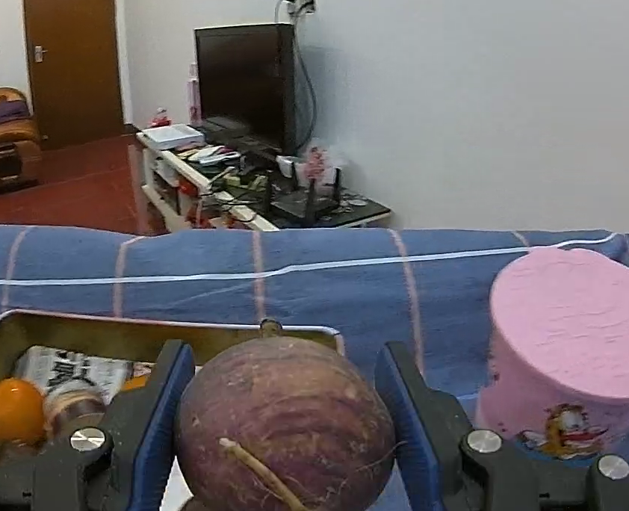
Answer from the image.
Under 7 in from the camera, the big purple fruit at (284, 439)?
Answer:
yes
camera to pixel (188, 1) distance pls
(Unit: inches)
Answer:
Close to 89.0 in.
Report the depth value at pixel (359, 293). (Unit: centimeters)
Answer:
I'd say 26.8 cm.
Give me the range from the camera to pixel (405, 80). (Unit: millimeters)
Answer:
Close to 1184 mm.
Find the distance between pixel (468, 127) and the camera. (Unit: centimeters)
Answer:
Looks like 105.8 cm.
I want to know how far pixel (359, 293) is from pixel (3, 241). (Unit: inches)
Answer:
Around 10.1 in, point to point.
